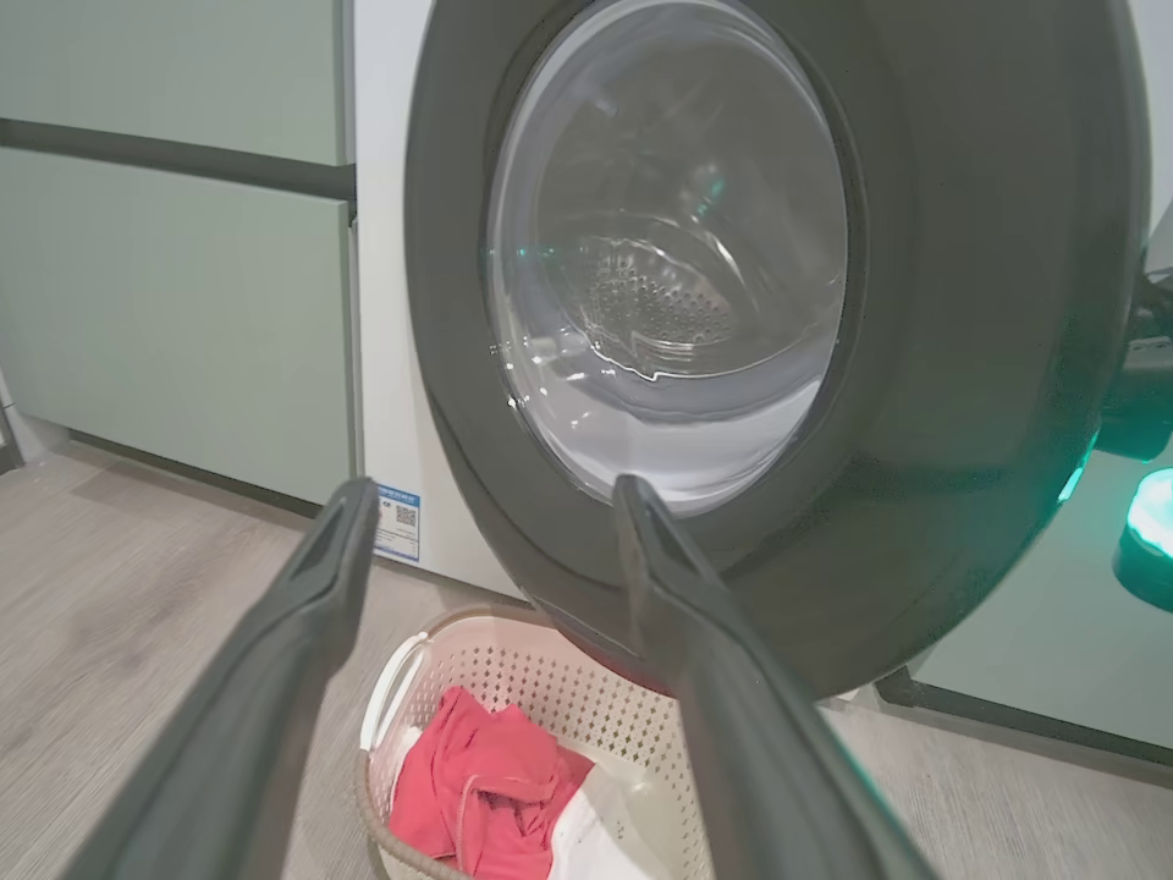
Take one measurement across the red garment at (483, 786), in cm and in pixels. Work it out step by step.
True span: about 13.7 cm
Endpoints: (407, 756), (558, 817)
Apparent span = sqrt((558 - 407)^2 + (817 - 756)^2) = 163 px
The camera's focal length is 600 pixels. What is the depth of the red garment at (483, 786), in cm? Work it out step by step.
Distance from the camera = focal length * true span / apparent span = 600 * 13.7 / 163 = 50.4 cm
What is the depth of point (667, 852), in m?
0.526
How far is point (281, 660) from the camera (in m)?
0.071
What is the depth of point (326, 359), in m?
0.658
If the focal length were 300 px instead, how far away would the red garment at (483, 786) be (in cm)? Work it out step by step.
Distance from the camera = focal length * true span / apparent span = 300 * 13.7 / 163 = 25.2 cm
